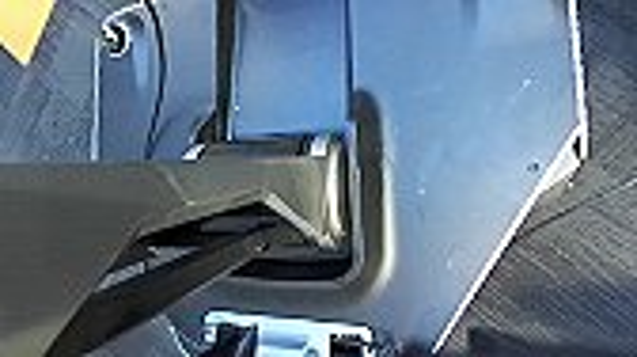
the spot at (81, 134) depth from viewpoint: 35 in
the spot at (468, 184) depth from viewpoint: 13 in
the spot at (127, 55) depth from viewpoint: 20 in
